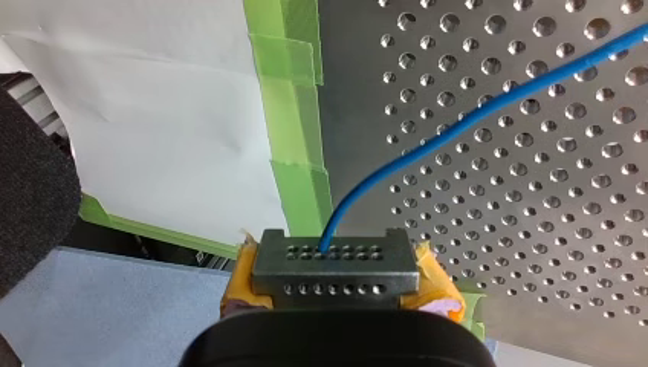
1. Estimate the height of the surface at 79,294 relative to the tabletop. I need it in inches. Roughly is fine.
Its height is 2 inches.
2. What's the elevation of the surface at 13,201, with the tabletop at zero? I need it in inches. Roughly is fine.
Its height is 2 inches.
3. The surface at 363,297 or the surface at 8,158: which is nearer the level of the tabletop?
The surface at 8,158 is lower.
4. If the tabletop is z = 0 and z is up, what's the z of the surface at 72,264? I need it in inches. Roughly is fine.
Its height is 2 inches.
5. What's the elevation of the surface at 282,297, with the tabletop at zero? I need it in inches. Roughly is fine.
Its height is 6 inches.
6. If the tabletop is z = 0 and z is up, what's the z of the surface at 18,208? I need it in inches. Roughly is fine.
It's 2 inches up.
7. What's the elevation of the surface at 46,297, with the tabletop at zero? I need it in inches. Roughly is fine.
It's 3 inches up.
